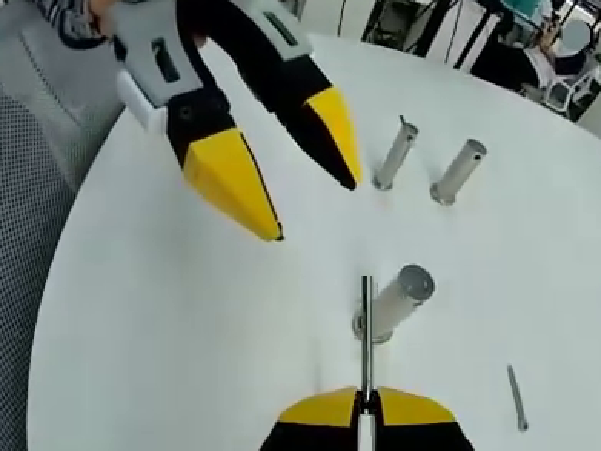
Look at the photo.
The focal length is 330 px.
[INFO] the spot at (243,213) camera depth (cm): 11.9
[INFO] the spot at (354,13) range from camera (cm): 162.8
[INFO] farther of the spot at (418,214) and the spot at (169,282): spot at (418,214)
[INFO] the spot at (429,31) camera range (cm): 67.7
